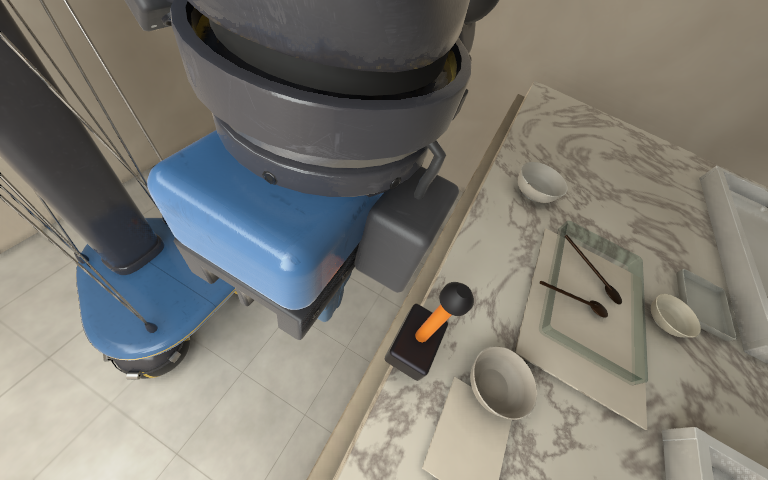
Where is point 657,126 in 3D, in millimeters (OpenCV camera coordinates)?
(1221, -507, 1377)

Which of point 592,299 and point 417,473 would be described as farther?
point 592,299

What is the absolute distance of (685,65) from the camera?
3.969 feet

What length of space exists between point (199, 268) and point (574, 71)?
175.2 centimetres

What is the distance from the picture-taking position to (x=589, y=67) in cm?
135.1

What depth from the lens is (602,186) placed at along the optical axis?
34.47 inches

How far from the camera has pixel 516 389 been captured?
1.572 feet

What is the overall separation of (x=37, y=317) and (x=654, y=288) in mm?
2002

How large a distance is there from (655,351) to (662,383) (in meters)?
0.06

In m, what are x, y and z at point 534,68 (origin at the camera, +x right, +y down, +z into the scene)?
(0.706, -0.805, 1.448)

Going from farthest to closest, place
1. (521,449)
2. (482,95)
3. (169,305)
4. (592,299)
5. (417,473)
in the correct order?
(482,95)
(169,305)
(592,299)
(521,449)
(417,473)

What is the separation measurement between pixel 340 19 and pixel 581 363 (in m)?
0.65

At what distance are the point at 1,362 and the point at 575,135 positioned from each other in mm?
2122

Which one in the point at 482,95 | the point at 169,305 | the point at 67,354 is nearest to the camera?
the point at 169,305

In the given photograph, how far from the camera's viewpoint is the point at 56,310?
1210mm

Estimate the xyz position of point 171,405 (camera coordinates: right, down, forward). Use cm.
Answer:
(-76.7, 59.7, 111.4)

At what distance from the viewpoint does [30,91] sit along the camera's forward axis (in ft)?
2.06

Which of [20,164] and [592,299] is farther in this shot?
[20,164]

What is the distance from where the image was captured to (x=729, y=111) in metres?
1.24

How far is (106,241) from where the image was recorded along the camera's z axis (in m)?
0.94

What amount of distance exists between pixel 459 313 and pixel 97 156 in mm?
1000

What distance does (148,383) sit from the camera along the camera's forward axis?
113.7 cm
